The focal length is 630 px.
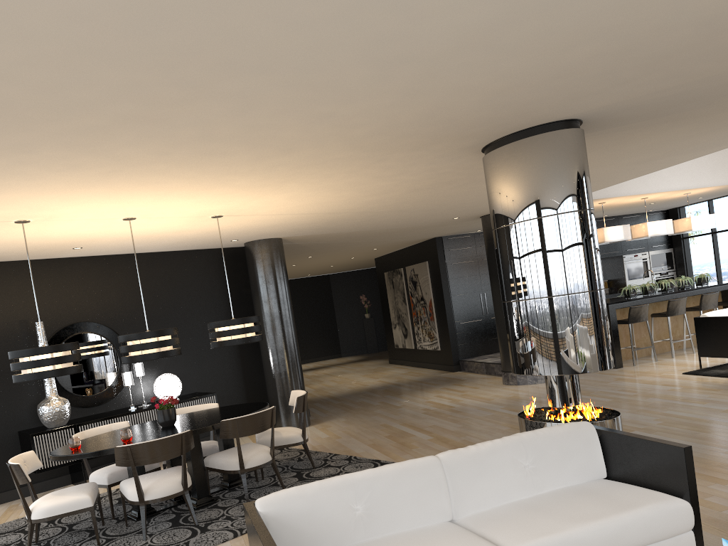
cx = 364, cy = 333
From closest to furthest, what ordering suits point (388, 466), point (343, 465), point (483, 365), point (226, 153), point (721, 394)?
point (388, 466) < point (226, 153) < point (343, 465) < point (721, 394) < point (483, 365)

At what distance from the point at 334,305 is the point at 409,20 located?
17900 millimetres

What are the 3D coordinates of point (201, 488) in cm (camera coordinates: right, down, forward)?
(-150, 143, 578)

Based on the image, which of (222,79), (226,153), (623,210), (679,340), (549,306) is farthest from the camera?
(623,210)

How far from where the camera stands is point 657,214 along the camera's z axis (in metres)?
14.2

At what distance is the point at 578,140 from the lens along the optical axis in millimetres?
4547

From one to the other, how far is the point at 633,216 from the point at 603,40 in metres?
12.0

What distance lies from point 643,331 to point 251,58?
9.96 meters

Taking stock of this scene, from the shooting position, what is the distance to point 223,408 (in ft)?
21.6

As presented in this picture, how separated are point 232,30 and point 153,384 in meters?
6.21

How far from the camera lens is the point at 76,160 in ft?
12.3

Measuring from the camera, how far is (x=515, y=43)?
2921 millimetres

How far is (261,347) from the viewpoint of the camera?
29.4ft

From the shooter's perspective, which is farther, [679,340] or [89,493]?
[679,340]

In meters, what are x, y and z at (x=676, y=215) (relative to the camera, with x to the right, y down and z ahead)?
(7.03, -2.66, 14.12)

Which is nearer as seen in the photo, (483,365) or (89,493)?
(89,493)

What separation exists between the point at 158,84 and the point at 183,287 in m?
6.09

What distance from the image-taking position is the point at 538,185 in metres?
4.61

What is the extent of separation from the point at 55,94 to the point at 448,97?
2.04 metres

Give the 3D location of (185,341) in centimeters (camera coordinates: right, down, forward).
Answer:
(-245, 12, 864)

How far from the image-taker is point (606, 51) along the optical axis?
10.6 ft

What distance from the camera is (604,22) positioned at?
2.83 m
